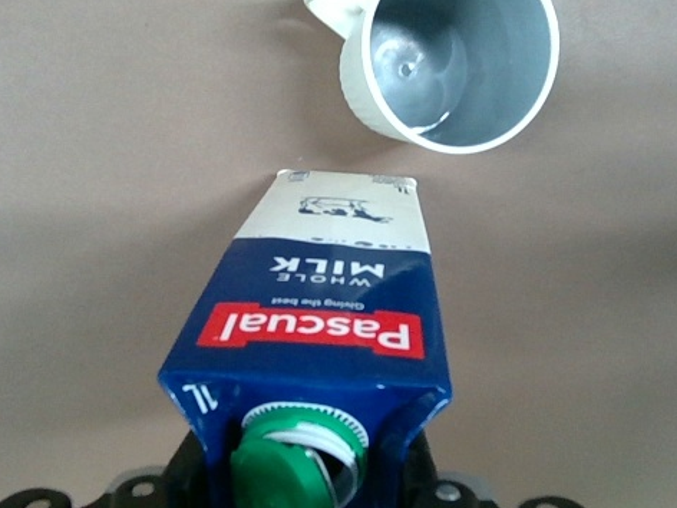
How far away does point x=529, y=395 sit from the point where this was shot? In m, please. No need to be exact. Approx. 0.37m
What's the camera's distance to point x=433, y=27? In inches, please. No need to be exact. Approx. 12in
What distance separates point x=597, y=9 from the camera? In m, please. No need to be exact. Approx. 0.32m
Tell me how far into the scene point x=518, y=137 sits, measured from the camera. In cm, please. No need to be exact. Approx. 33cm
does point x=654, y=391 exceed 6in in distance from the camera Yes
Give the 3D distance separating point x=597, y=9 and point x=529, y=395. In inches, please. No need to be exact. Approx. 10in
